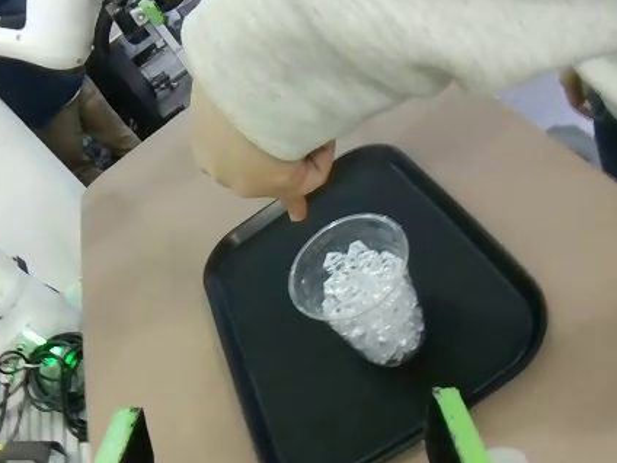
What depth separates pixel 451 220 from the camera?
491 millimetres

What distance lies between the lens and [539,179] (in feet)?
1.529

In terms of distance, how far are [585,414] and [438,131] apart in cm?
36.3

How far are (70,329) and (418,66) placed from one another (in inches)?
32.13

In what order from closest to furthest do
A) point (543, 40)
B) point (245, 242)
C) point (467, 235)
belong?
point (543, 40)
point (467, 235)
point (245, 242)

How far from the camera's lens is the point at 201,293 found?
2.058 feet

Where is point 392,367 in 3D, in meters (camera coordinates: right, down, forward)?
(0.070, 0.110, 0.420)

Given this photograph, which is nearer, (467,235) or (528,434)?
(528,434)

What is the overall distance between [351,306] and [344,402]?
0.105m

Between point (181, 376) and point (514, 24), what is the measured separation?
0.478 meters

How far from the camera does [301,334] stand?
19.65 inches

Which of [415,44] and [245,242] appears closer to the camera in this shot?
[415,44]

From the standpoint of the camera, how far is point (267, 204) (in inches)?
26.46

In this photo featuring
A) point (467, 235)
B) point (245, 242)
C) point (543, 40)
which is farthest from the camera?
point (245, 242)

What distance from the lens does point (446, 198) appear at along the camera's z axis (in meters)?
0.505

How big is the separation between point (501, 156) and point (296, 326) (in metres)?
0.266

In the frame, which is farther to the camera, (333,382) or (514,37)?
(333,382)

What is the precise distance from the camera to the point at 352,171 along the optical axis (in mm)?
614

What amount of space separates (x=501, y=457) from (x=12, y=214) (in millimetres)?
1886

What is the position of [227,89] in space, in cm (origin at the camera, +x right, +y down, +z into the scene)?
(-4.0, -7.3, 26.3)

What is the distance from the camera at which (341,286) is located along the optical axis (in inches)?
14.58

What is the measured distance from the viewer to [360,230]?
39.2cm

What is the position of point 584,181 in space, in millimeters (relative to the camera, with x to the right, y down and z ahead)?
(250, -46, 434)
